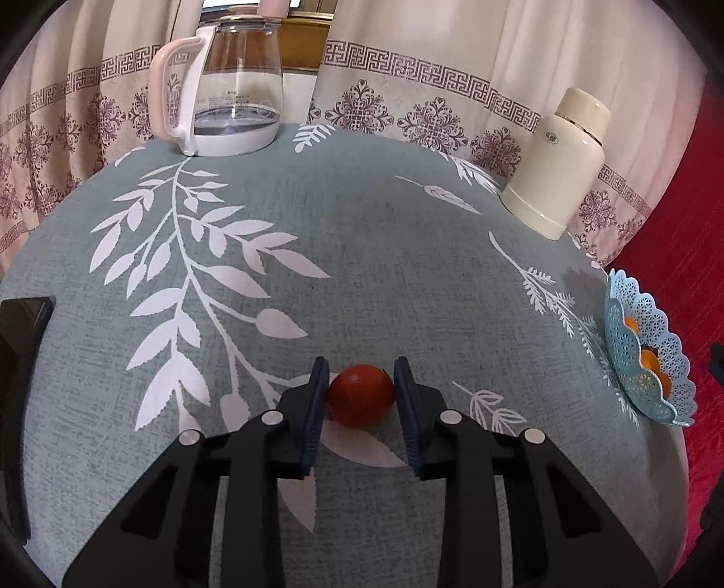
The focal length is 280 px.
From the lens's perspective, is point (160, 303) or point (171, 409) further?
point (160, 303)

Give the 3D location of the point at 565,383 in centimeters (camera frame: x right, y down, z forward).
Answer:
(15.9, 6.8, 16.4)

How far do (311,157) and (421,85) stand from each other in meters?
0.310

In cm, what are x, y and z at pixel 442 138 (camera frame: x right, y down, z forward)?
(17.0, -32.2, 48.8)

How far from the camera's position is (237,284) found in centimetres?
15.9

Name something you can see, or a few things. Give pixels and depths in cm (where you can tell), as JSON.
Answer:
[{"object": "glass kettle", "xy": [226, 91]}, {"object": "small red tomato", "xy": [361, 396], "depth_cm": 10.7}, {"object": "grey-green leaf-print tablecloth", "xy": [362, 272], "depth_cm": 19.4}]

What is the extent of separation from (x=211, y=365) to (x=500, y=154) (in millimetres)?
675

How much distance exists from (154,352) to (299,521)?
0.108 metres

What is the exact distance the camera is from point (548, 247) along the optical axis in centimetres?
32.6

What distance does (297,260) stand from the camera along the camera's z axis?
185 millimetres

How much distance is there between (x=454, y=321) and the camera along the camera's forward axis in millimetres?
182

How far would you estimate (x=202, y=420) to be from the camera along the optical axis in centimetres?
10.1

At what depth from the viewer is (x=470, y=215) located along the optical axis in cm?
30.0

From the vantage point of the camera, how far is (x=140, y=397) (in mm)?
96

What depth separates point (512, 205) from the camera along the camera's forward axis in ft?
1.220

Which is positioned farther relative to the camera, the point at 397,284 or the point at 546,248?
the point at 546,248

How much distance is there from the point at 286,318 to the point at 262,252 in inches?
2.35

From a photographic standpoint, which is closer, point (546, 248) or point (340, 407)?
point (340, 407)
